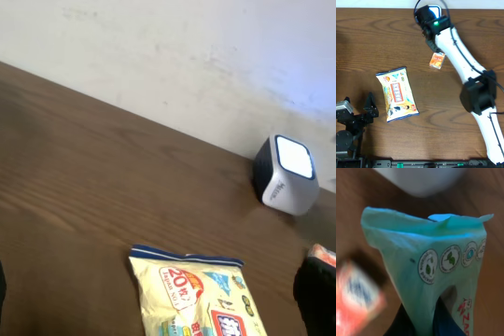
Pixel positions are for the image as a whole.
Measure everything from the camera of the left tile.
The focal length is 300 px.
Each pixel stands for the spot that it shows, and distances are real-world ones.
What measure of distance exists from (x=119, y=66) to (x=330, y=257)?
0.459 meters

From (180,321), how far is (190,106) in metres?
0.434

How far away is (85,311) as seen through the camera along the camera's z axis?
0.806 feet

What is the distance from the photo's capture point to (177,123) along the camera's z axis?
621 millimetres

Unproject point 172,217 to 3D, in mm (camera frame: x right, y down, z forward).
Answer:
(5, 64, 392)

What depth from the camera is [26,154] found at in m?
0.371

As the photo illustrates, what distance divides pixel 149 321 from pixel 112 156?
0.254m

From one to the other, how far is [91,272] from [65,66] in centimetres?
42.7

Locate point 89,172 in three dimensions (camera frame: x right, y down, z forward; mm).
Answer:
(-105, 5, 395)

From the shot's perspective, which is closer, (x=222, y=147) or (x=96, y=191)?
(x=96, y=191)

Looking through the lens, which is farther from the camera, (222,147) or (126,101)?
(222,147)

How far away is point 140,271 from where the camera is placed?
0.897 ft

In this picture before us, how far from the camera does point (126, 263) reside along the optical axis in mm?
304

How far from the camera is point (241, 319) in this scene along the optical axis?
0.861 feet

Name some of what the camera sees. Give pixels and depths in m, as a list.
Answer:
- white wall (125, 46): 0.545 m
- scanner (286, 175): 0.496 m

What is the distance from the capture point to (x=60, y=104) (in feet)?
1.675

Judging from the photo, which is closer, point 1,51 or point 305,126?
point 1,51

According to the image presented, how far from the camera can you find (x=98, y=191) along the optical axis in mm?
372
